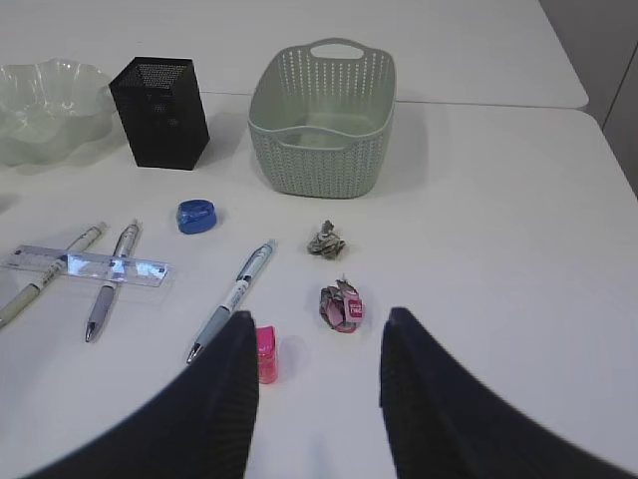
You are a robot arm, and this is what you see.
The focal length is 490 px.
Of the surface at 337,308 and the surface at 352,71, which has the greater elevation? The one that's higher is the surface at 352,71.
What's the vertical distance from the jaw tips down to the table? The tool tip's height over the table is 0.258 metres.
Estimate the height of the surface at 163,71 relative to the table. Measured up from the table, the surface at 163,71 is at 0.099 metres.
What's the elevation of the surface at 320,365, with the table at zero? Measured up from the table, the surface at 320,365 is at 0.000 metres.
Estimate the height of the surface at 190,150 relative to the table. Relative to the table, the height of the surface at 190,150 is 0.021 metres.
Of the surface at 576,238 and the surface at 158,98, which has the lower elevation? The one that's lower is the surface at 576,238.
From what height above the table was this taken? The camera is 0.359 metres above the table.
